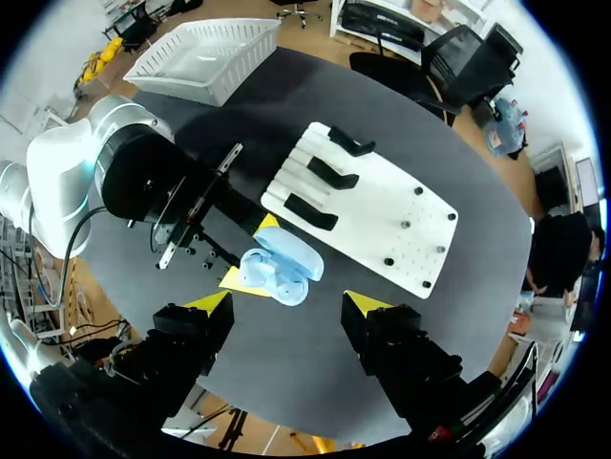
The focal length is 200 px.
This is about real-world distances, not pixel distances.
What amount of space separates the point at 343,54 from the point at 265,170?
171.6cm

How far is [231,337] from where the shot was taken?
260 mm

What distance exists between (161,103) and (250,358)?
0.538 meters

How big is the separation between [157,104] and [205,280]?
409mm

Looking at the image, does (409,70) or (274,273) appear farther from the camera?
(409,70)

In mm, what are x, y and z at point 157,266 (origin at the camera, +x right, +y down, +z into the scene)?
(-126, 40, 151)

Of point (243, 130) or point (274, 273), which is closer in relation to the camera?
point (274, 273)

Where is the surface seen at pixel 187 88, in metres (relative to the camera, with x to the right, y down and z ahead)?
(-0.189, -0.238, 0.262)

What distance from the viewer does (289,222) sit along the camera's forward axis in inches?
11.01

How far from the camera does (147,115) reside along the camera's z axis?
0.159 meters

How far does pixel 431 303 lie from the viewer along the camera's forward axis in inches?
10.00

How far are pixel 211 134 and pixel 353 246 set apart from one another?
29.4 centimetres

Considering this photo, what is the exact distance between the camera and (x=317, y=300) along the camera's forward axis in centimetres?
26.4

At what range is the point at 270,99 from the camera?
1.026ft

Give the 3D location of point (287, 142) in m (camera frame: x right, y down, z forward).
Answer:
(-0.010, -0.126, 0.299)

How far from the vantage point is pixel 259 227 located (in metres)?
0.140

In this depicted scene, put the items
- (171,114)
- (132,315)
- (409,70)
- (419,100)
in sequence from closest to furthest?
(132,315), (171,114), (419,100), (409,70)

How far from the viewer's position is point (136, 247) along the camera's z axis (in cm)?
28.2

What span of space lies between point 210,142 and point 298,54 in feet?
0.920

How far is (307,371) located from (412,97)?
2.773ft

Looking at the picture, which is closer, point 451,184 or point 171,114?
point 451,184

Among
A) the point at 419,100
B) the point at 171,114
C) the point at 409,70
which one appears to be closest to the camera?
the point at 171,114

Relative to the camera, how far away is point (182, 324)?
66mm
